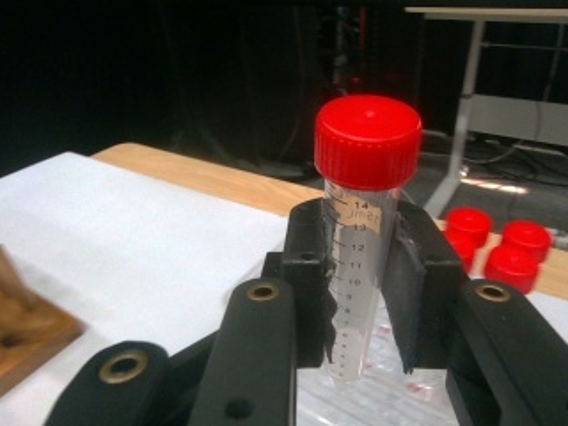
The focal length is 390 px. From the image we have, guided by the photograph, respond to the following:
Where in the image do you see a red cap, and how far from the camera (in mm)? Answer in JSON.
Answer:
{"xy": [366, 139], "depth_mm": 56}

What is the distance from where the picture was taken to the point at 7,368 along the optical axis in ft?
0.89

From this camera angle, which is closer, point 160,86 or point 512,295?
point 512,295

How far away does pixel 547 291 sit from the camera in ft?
1.05

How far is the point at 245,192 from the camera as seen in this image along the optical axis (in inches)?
20.24

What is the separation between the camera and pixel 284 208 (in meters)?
0.47

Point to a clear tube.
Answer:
(357, 267)

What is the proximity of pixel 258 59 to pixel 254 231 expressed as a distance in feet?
3.91

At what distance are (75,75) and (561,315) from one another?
1.38 meters

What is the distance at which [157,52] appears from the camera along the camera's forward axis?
4.806 ft

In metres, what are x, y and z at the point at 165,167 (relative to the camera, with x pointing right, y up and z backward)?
(-0.175, 0.068, -0.594)

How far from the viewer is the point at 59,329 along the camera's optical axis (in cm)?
29.7

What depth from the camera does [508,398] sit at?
0.156ft

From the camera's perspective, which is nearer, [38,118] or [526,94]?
[38,118]

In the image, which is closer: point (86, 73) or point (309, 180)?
point (86, 73)

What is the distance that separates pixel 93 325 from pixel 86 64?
1.19 metres

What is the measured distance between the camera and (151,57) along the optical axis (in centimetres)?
148.7

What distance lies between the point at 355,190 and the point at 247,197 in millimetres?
442

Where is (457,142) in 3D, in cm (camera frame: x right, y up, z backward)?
(71.4, 28.9, -153.0)
